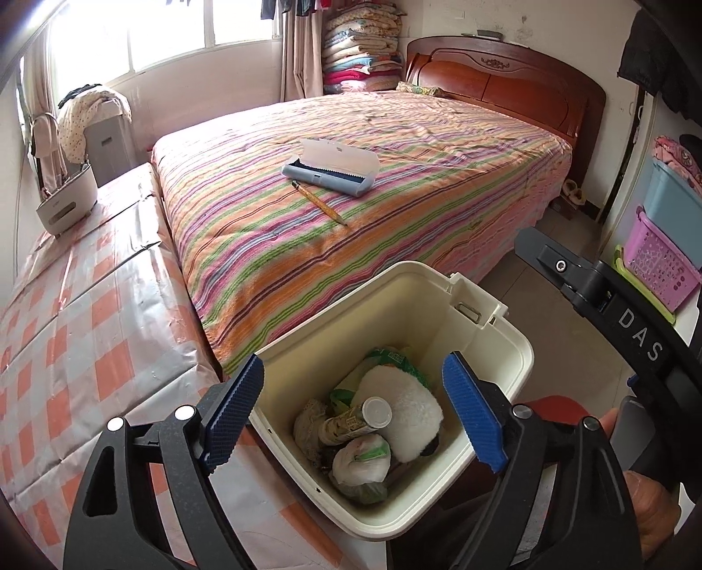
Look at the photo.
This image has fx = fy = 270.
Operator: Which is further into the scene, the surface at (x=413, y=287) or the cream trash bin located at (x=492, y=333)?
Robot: the surface at (x=413, y=287)
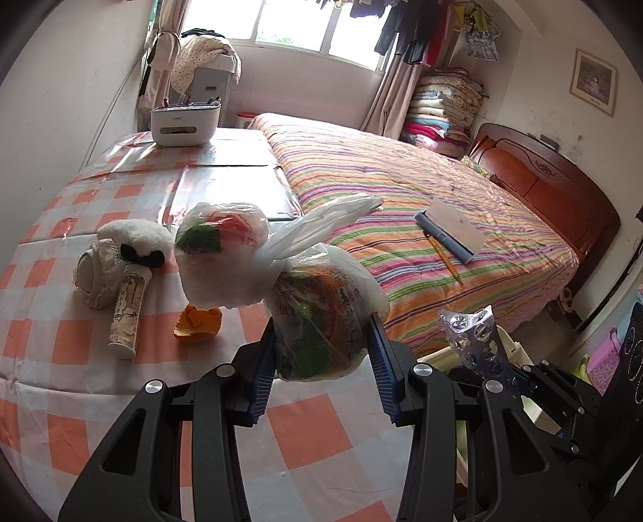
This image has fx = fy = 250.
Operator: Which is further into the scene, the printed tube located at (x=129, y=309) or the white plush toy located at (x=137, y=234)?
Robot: the white plush toy
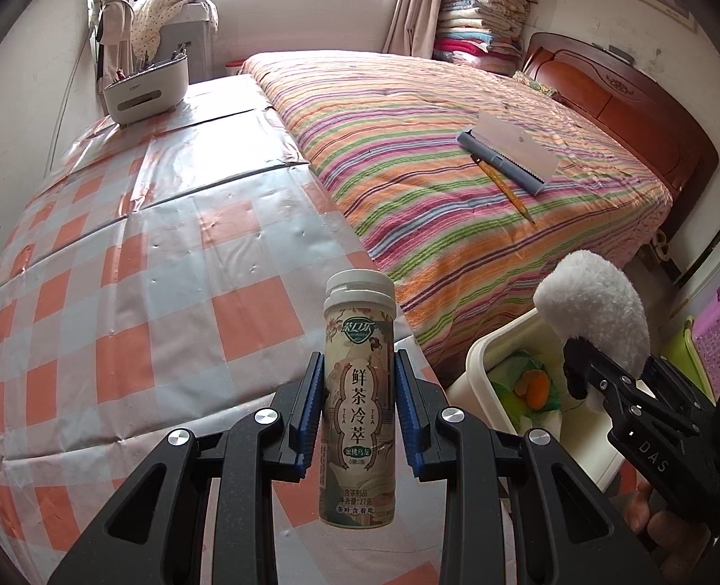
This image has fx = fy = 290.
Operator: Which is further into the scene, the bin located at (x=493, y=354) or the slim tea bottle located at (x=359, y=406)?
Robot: the bin
